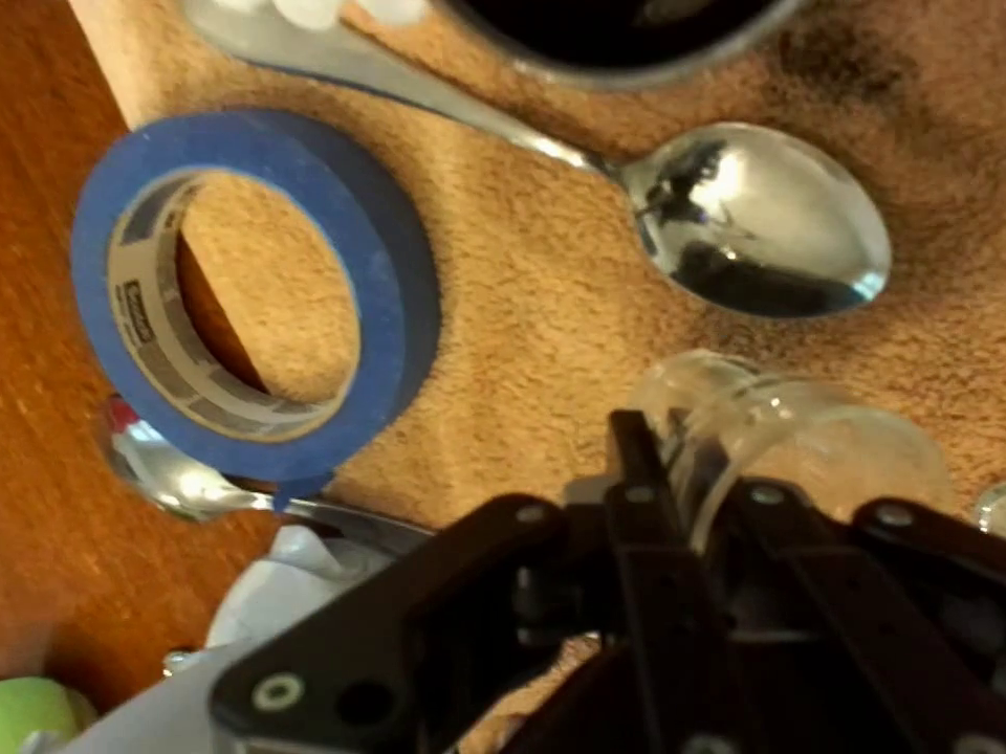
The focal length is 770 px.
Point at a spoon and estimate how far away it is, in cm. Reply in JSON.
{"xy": [763, 231], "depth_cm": 18.3}
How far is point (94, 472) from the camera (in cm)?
28.7
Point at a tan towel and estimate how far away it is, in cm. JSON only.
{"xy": [991, 106], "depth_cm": 17.6}
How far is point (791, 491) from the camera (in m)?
0.129
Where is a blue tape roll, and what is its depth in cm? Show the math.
Pixel: (269, 438)
Edge pixels: (122, 139), (386, 426)
Apparent size = √((386 − 122)² + (426 − 139)²) = 390 px
Real size ≈ 10.4 cm
Depth = focal length × real size ÷ apparent size = 770 × 10.4 ÷ 390 = 20.5 cm
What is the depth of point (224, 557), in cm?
28.3
